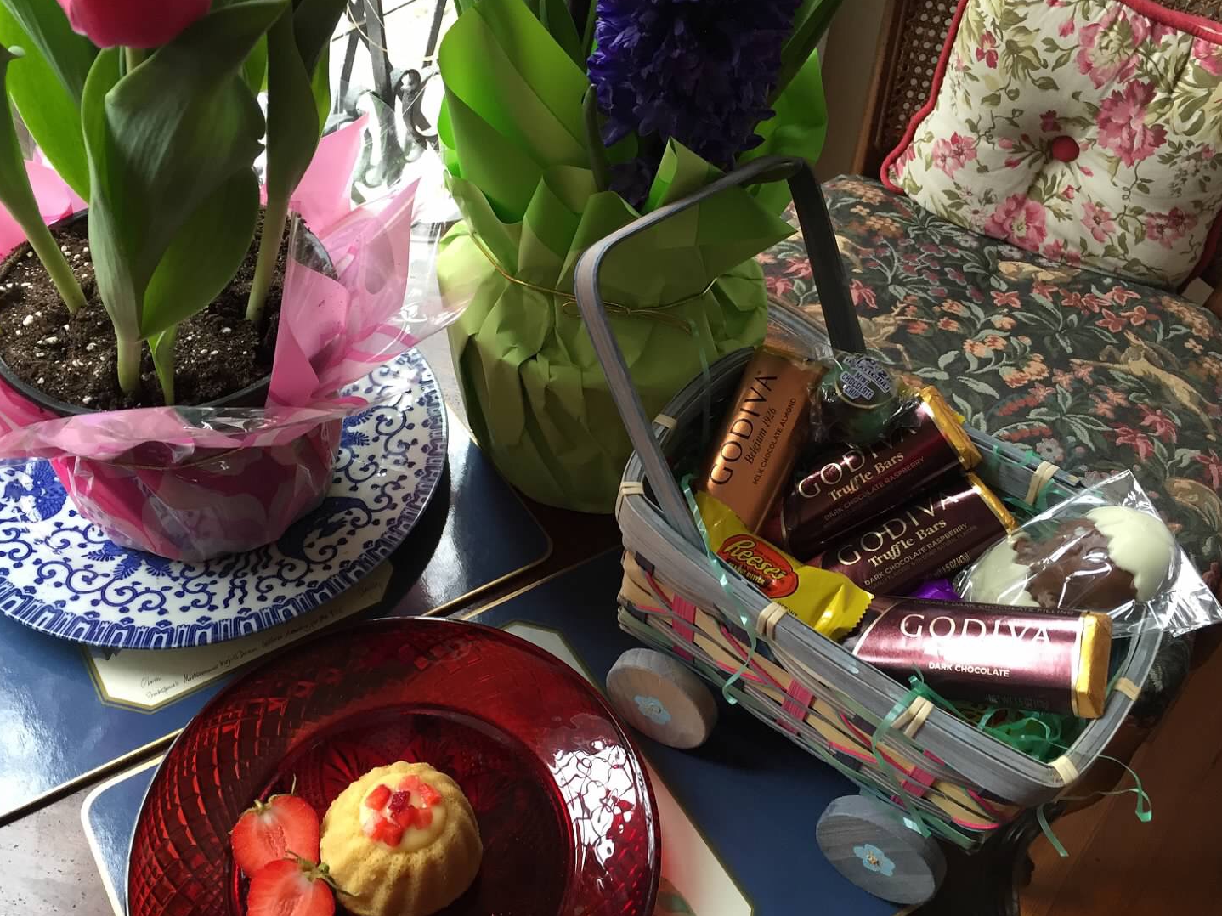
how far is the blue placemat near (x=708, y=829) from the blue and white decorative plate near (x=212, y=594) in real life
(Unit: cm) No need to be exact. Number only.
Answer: 25
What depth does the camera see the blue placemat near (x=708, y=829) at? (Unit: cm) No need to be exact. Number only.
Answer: 60
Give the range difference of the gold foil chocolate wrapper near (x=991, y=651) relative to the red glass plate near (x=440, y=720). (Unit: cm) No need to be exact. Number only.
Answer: -9
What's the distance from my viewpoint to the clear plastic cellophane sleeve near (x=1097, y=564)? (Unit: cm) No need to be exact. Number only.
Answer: 56
